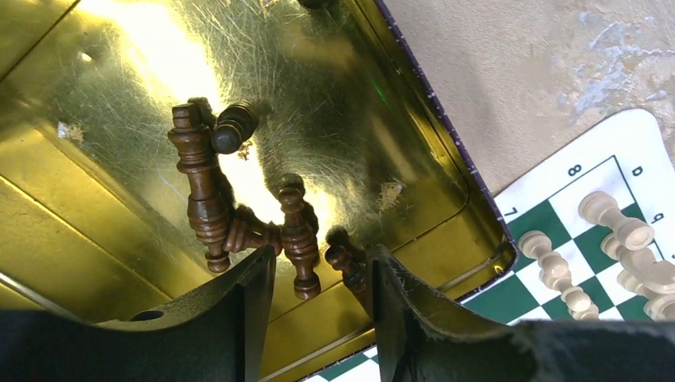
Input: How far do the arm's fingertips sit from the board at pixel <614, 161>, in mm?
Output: It measures 153 mm.
